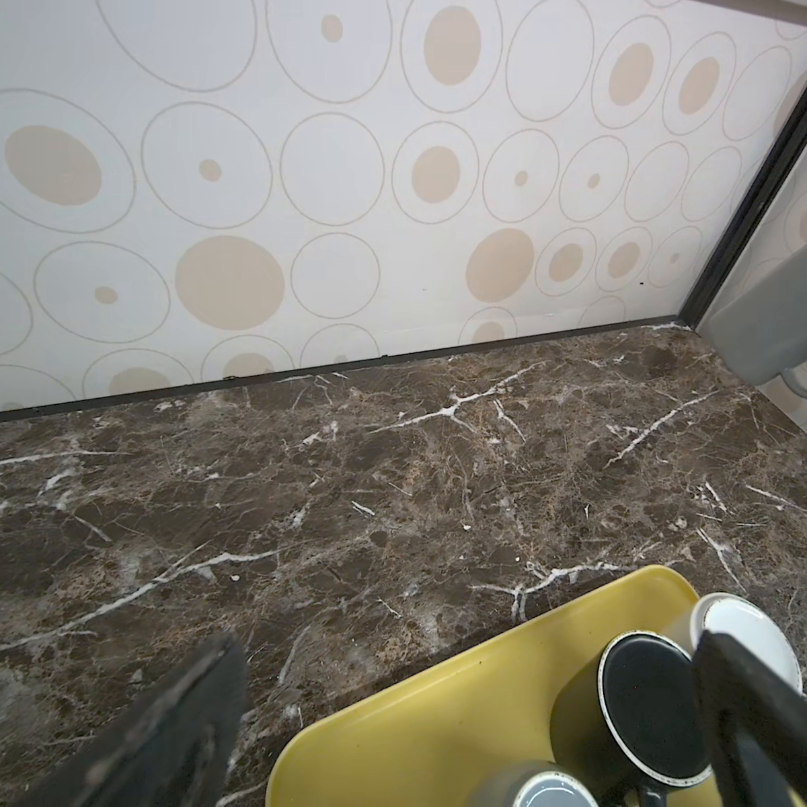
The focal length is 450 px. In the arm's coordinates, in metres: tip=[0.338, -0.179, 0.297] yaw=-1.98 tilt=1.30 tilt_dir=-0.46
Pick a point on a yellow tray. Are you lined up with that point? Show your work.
Yellow tray: at (407, 749)
Spot straight below the gripper: below the image
Error right in the image ≈ 0.007 m
Error up in the image ≈ 0.048 m
Image right, in the arm's axes = (cos(yaw), sin(yaw)) = (cos(-1.98), sin(-1.98)) = (-0.398, -0.917)
Image up, in the arm's axes = (-sin(yaw), cos(yaw)) = (0.917, -0.398)
Move = error right · image right + error up · image up = 0.007 · (-0.398, -0.917) + 0.048 · (0.917, -0.398) = (0.041, -0.026) m
Target = tip + move = (0.338, -0.179) + (0.041, -0.026) = (0.379, -0.205) m
Distance to move = √(0.041² + (-0.026)²) = 0.049 m
Lined up (within 0.02 m)? 0.049 ≥ 0.02, so no
